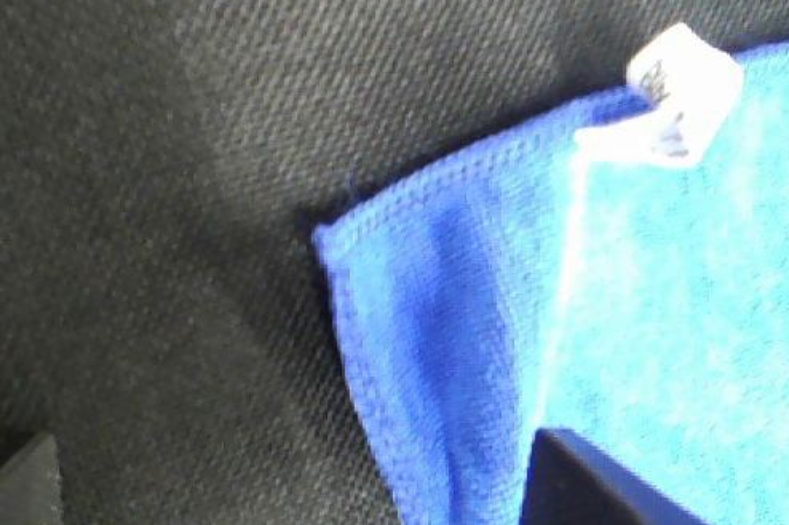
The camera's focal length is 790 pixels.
Up or down in image to aim the jaws at the tag = Up.
sideways and up-down gripper shift to the towel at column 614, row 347 = 63 mm to the right / 6 mm up.
the tag offset from fingertips along pointing direction = 23 mm.
fingertip plane to the towel = 35 mm.
